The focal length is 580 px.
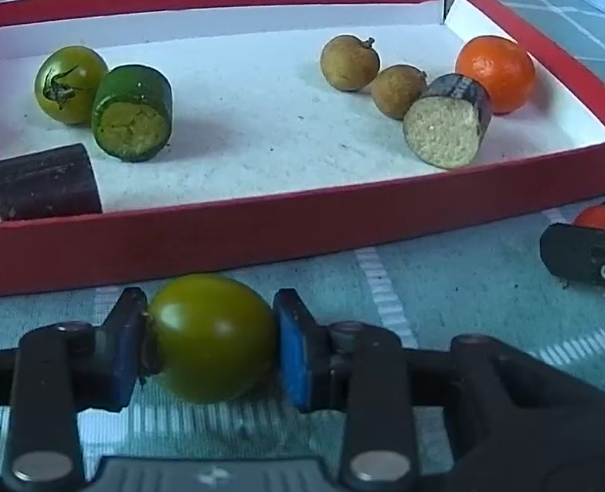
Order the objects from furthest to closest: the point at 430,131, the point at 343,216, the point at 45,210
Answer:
the point at 430,131, the point at 343,216, the point at 45,210

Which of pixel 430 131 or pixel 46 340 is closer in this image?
pixel 46 340

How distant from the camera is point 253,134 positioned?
0.825ft

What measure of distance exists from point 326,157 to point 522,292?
10.1 centimetres

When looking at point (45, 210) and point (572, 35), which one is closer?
point (45, 210)

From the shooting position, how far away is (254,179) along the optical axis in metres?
0.229

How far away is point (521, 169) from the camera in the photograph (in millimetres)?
206

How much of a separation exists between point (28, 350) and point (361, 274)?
0.428 feet

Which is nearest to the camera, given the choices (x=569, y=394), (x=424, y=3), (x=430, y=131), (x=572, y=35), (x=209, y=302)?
(x=569, y=394)

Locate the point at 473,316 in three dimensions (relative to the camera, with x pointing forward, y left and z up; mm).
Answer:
(191, -58, -25)

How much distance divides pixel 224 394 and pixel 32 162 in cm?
9.4

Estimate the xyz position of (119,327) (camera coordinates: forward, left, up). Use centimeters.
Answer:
(10.7, 3.5, -1.6)

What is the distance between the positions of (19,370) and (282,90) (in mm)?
227

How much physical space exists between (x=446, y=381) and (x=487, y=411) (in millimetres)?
19

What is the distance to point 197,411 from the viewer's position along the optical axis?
0.503 ft

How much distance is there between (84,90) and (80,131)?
2.0 cm

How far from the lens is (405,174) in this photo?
24.4 cm

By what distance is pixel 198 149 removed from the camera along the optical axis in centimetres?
23.9

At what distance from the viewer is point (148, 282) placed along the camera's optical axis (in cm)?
18.4

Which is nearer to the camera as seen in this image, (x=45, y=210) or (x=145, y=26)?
(x=45, y=210)

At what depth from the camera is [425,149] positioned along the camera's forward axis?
0.809 ft

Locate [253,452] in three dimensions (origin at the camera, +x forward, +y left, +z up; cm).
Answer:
(14.6, 1.2, -5.5)

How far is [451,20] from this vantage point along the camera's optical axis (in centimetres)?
36.4
